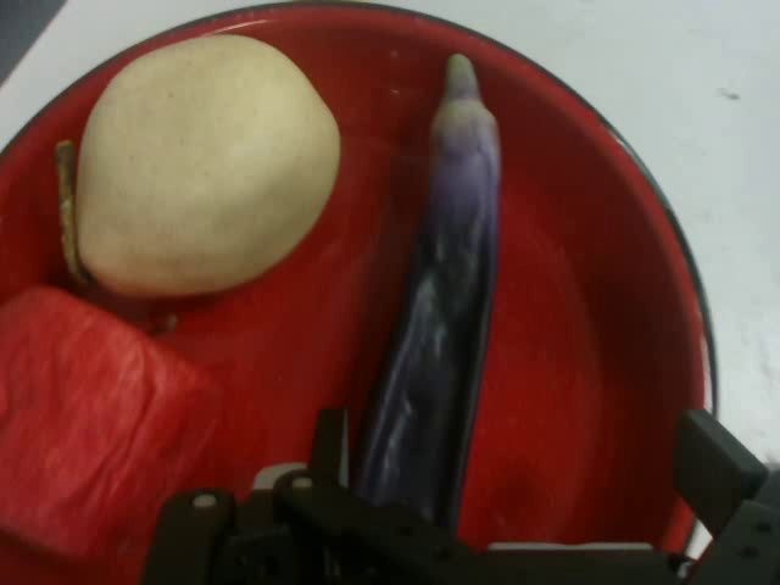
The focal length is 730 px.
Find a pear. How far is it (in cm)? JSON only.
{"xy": [200, 157], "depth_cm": 21.0}
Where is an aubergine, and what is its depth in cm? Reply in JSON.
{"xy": [439, 317], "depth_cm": 23.6}
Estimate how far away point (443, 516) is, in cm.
22.2
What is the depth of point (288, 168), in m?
0.223
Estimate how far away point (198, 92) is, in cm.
21.5
